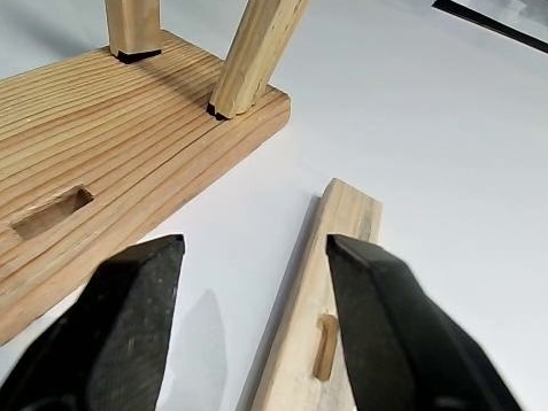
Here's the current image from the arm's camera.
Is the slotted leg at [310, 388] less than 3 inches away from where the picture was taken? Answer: no
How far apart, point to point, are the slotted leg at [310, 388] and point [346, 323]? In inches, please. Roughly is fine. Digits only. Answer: 2
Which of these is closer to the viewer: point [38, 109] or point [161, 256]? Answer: point [161, 256]
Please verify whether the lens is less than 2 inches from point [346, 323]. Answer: no
